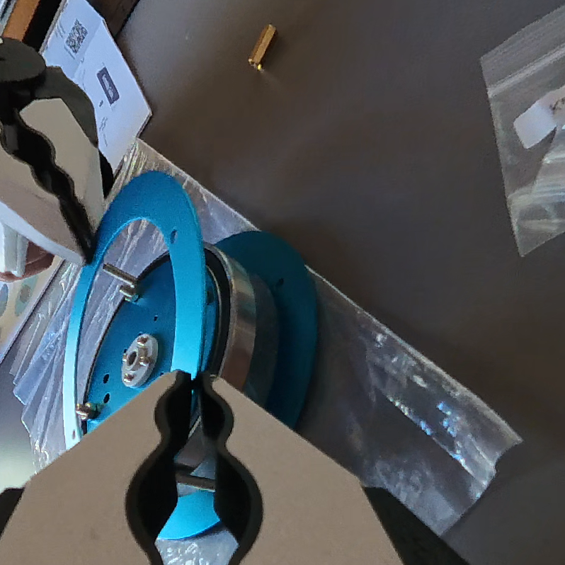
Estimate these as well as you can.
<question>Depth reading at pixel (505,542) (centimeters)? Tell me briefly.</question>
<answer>It's roughly 11.5 centimeters from the lens.</answer>
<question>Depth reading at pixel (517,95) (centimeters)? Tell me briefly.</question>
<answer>It's roughly 16.9 centimeters from the lens.</answer>
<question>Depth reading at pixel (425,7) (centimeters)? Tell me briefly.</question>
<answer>It's roughly 21.9 centimeters from the lens.</answer>
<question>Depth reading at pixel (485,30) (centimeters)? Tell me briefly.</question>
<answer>It's roughly 19.4 centimeters from the lens.</answer>
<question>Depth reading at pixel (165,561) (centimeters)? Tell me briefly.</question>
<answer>It's roughly 18.1 centimeters from the lens.</answer>
